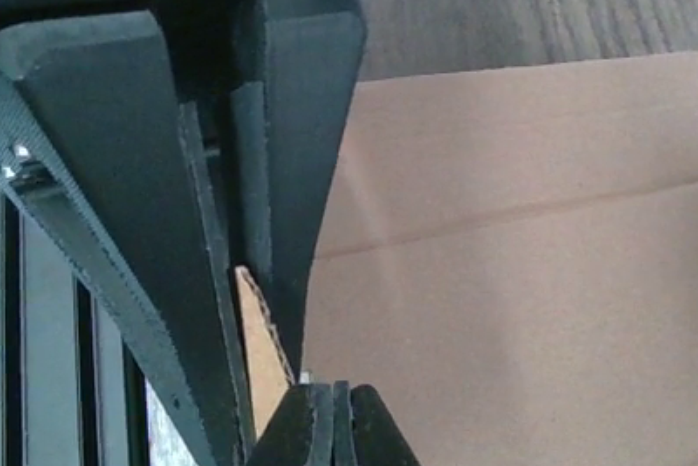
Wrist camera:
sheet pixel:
567,318
